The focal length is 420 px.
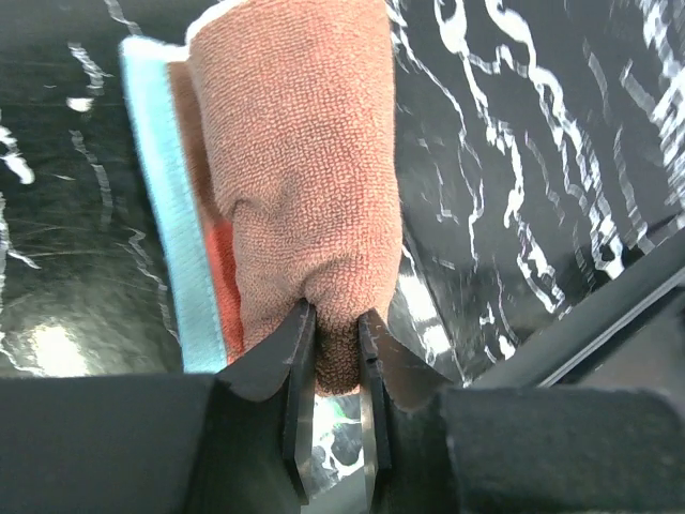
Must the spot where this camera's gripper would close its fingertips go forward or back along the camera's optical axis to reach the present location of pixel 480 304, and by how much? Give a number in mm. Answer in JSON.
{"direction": "forward", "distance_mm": 82}

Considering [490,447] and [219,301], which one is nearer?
[490,447]

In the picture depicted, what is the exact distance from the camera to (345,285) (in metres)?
0.123

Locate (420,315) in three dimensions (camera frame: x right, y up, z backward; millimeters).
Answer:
(39, -28, -217)

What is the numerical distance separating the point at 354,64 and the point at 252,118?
0.107 feet

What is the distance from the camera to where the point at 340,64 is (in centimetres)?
11.3

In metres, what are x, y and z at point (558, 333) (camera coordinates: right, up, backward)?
(0.132, -0.045, -0.255)

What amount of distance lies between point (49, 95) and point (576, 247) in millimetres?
285

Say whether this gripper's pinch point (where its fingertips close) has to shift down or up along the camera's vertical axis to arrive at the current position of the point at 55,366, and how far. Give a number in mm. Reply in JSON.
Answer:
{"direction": "down", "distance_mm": 21}

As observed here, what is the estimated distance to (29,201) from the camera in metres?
0.154

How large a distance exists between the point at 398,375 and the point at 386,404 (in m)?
0.016

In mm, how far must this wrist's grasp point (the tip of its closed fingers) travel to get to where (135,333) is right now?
84

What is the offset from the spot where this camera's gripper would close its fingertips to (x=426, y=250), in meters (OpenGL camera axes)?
(0.045, 0.025, -0.070)

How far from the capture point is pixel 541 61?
255 mm

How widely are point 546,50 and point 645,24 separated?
0.104 metres

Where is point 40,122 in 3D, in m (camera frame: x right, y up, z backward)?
(-0.115, 0.052, -0.156)

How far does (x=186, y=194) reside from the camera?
16.3cm

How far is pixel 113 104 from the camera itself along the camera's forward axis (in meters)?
0.166

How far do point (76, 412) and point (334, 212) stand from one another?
0.092 metres

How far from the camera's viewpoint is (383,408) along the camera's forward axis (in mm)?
69

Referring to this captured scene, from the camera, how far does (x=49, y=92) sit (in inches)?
6.21

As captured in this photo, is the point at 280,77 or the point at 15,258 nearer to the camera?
the point at 280,77

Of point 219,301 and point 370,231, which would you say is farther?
point 219,301

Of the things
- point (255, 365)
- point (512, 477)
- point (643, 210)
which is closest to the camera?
point (512, 477)

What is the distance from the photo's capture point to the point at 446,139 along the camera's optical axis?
0.226 meters

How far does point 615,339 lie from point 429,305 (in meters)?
0.154

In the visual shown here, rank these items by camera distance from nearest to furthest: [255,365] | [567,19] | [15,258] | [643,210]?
1. [255,365]
2. [15,258]
3. [567,19]
4. [643,210]
